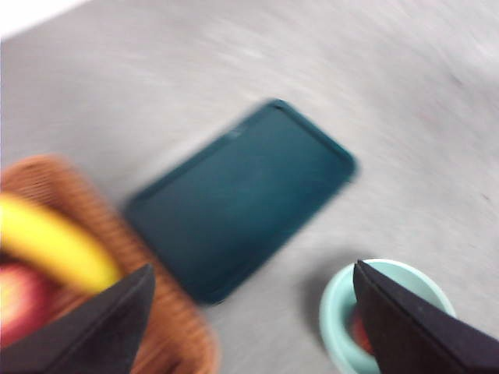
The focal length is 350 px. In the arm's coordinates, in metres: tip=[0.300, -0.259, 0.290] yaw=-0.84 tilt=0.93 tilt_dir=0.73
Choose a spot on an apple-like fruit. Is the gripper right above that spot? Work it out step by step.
Apple-like fruit: pixel (26, 291)
Spot straight below the gripper: (257, 364)
Error right in the picture ≈ -0.199 m
Error up in the picture ≈ 0.048 m
Picture right, in the arm's axes = (cos(yaw), sin(yaw)) = (cos(-0.84), sin(-0.84)) = (0.667, -0.745)
Picture up, in the arm's axes = (-sin(yaw), cos(yaw)) = (0.745, 0.667)
Move = error right × picture right + error up × picture up = -0.199 × (0.667, -0.745) + 0.048 × (0.745, 0.667) = (-0.097, 0.180) m
New position = tip + move = (0.300, -0.259) + (-0.097, 0.180) = (0.203, -0.079) m
Length of the move = √((-0.097)² + 0.180²) = 0.204 m
Lined up (within 0.02 m)? 0.204 ≥ 0.02, so no
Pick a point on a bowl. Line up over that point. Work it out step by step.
Bowl: pixel (352, 360)
Spot straight below the gripper: (257, 364)
Error right in the picture ≈ 0.095 m
Error up in the picture ≈ 0.004 m
Picture right, in the arm's axes = (cos(yaw), sin(yaw)) = (cos(-0.84), sin(-0.84)) = (0.667, -0.745)
Picture up, in the arm's axes = (-sin(yaw), cos(yaw)) = (0.745, 0.667)
Move = error right × picture right + error up × picture up = 0.095 × (0.667, -0.745) + 0.004 × (0.745, 0.667) = (0.066, -0.068) m
New position = tip + move = (0.300, -0.259) + (0.066, -0.068) = (0.366, -0.327) m
Length of the move = √(0.066² + (-0.068)²) = 0.095 m
Lined up before the move (within 0.02 m)? 0.095 ≥ 0.02, so no
